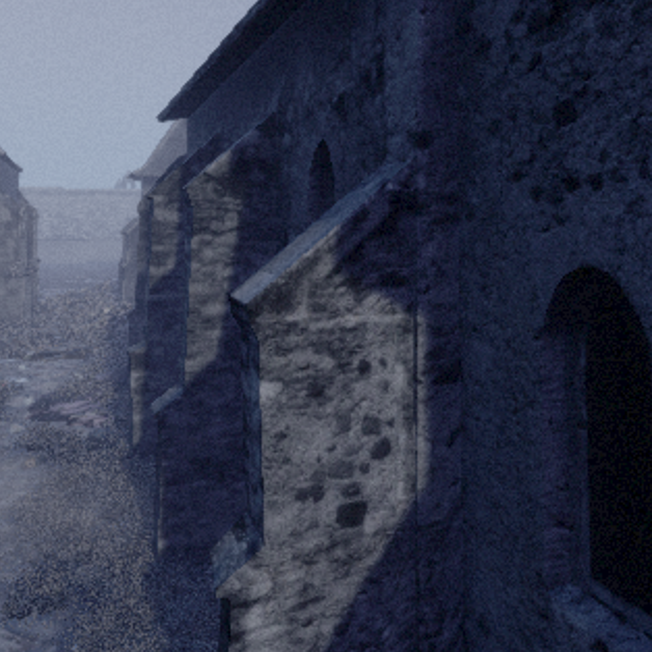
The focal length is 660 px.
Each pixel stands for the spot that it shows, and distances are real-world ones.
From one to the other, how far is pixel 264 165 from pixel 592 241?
238 inches

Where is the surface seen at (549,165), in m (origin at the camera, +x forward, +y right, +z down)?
(3.97, 1.42, -1.02)

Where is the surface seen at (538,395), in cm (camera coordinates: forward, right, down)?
(435, 141, 45)

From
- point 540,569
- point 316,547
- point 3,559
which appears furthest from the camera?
point 3,559

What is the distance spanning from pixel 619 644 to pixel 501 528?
1188 mm

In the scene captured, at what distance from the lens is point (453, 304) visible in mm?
5248

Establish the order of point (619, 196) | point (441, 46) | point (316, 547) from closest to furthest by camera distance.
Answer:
1. point (619, 196)
2. point (441, 46)
3. point (316, 547)

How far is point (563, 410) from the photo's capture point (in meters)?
4.40

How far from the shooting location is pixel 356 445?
206 inches

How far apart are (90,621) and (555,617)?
5.55 meters

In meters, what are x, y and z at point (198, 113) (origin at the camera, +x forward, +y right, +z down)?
(15.60, -2.90, -4.99)

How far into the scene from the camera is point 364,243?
501 cm

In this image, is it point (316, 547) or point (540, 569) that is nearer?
point (540, 569)

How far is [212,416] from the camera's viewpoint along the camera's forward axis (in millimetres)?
9281

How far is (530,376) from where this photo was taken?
14.5 feet

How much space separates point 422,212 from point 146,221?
13780 mm

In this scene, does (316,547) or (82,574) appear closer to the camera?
(316,547)

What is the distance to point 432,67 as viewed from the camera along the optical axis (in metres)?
4.91

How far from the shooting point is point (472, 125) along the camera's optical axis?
481 centimetres

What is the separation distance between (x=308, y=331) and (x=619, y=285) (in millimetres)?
2299

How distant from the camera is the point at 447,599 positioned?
5.58 m

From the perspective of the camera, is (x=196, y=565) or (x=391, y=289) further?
(x=196, y=565)

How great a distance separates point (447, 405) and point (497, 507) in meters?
0.82
